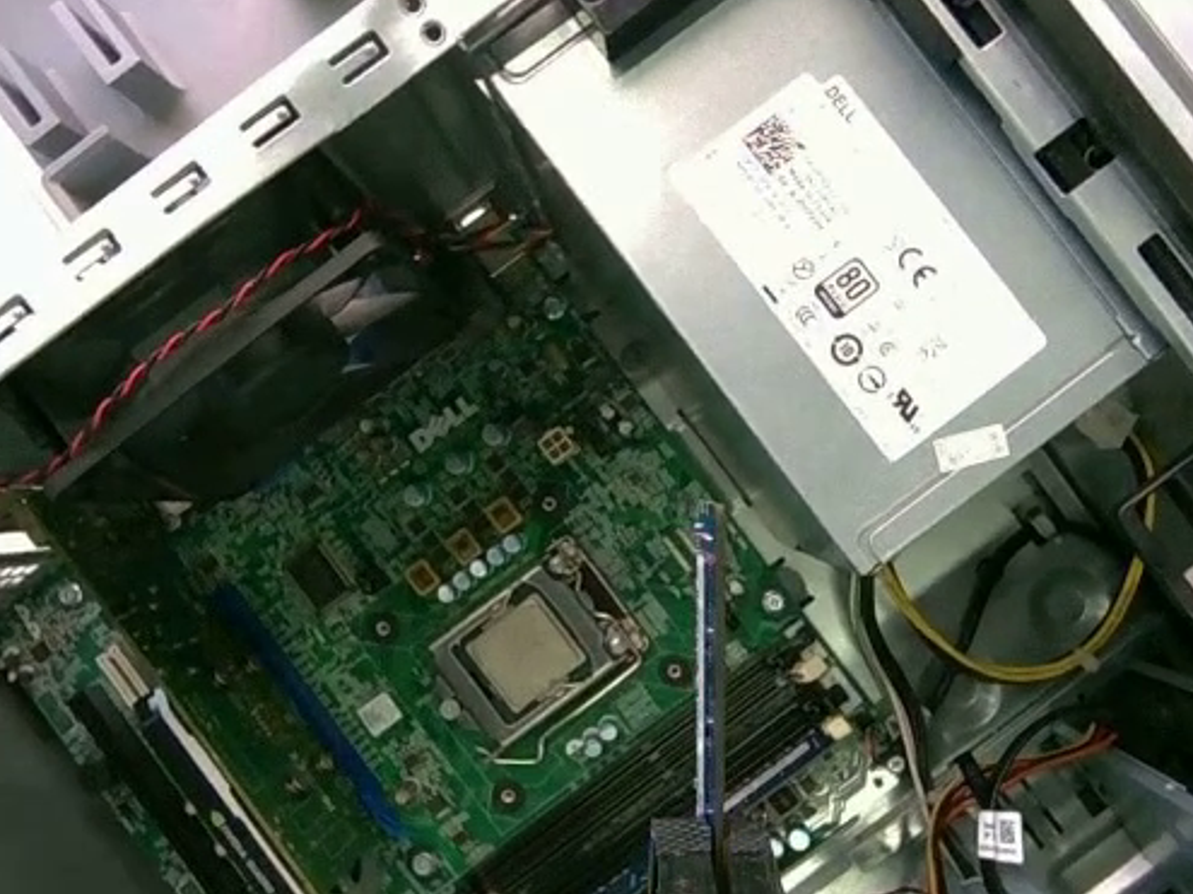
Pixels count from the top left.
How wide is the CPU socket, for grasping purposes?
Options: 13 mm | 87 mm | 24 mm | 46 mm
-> 46 mm
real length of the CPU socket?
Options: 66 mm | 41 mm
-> 66 mm
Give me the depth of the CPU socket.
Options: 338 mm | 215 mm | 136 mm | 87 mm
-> 338 mm
